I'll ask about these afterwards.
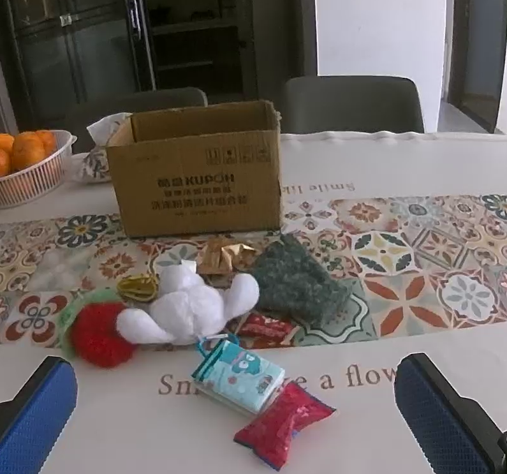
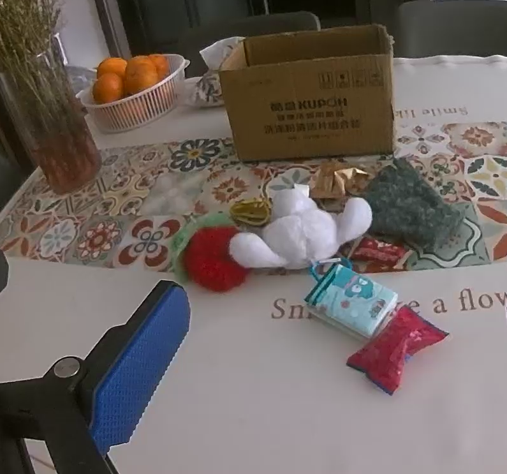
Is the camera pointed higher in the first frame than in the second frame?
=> Yes.
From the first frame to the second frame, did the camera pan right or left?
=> Left.
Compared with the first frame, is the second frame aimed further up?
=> No.
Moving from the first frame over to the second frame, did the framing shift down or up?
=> Down.
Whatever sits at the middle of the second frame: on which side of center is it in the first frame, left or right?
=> Left.
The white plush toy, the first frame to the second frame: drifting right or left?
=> Right.
